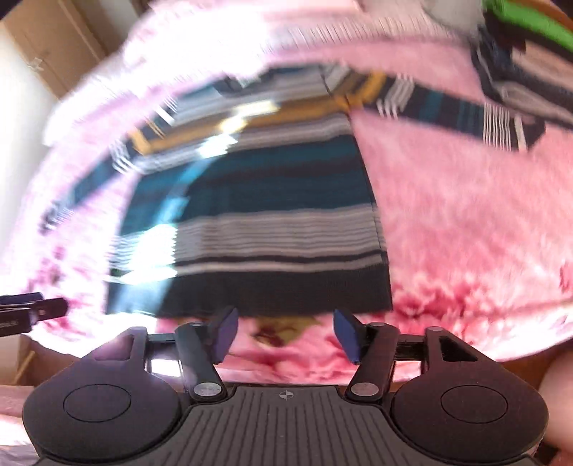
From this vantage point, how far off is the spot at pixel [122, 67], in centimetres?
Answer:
approximately 69 centimetres
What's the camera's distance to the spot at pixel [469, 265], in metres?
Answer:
approximately 0.28 metres
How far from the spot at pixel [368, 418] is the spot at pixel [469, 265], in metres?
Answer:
approximately 0.31 metres
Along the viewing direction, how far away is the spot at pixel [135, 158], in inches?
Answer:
approximately 21 inches
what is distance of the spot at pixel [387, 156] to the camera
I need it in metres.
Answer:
approximately 0.39 metres
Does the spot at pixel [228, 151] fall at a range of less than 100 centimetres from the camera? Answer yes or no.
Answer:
yes
